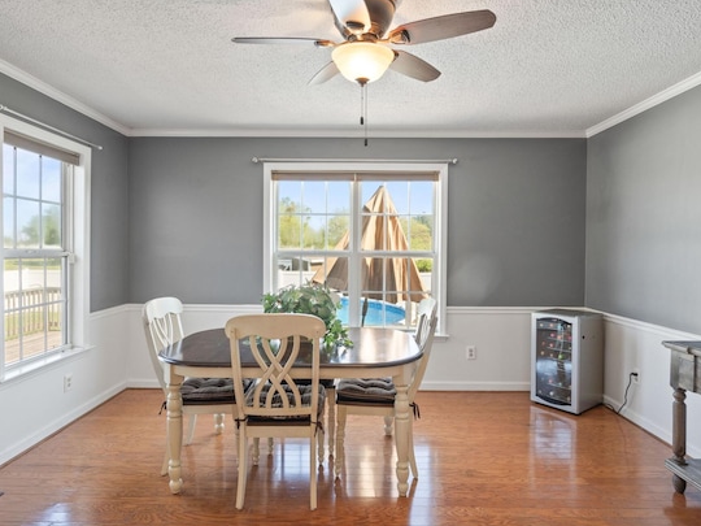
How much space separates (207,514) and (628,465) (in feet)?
8.04

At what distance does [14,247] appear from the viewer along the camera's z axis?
320cm

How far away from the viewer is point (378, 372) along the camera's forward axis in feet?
7.99

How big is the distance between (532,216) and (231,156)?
2.85 m

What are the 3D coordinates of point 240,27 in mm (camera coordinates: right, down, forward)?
(-544, -1166, 2410)

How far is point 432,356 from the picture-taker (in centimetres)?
452

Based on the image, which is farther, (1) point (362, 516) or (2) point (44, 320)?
(2) point (44, 320)

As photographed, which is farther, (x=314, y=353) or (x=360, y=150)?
(x=360, y=150)

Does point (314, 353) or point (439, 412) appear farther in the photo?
point (439, 412)

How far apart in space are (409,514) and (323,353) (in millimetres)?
888

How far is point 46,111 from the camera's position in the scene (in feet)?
11.0

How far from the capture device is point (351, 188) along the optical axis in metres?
4.57

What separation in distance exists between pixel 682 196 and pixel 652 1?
1563 millimetres

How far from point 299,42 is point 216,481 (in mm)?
2314

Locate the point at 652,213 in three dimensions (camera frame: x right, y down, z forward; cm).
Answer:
(218, -36, 351)

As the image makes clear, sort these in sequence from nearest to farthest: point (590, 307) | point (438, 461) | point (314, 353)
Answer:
point (314, 353)
point (438, 461)
point (590, 307)

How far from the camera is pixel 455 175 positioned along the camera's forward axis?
4.51m

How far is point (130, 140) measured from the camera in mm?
4535

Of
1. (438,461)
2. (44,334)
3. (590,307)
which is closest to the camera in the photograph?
(438,461)

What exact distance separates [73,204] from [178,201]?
92 centimetres

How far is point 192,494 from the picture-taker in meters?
2.59

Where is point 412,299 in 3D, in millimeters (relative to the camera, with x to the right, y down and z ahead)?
(584, 343, 4622)

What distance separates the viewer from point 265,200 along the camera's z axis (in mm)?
4515
